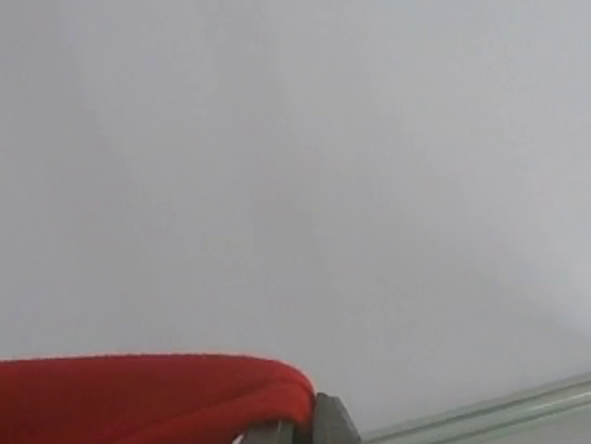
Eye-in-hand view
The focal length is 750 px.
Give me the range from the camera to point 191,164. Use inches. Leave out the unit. 25.1
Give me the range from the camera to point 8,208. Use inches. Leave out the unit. 24.8
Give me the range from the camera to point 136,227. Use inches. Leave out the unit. 25.8
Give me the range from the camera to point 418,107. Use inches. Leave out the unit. 25.4
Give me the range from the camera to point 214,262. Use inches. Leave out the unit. 26.9
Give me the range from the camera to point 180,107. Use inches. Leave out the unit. 24.2
